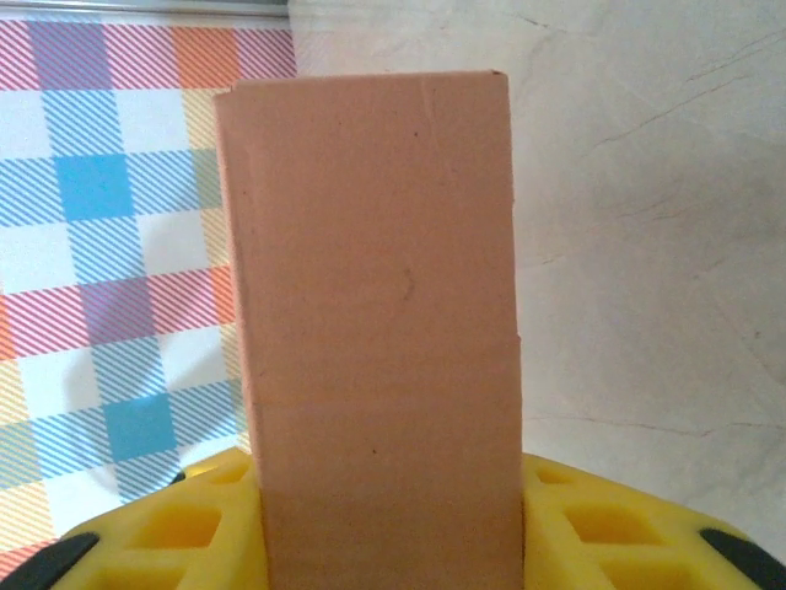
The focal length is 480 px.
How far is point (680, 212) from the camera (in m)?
0.17
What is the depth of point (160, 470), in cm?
71.4
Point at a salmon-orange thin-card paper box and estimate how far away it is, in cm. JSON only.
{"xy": [370, 183], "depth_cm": 6.8}
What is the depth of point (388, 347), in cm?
7.1
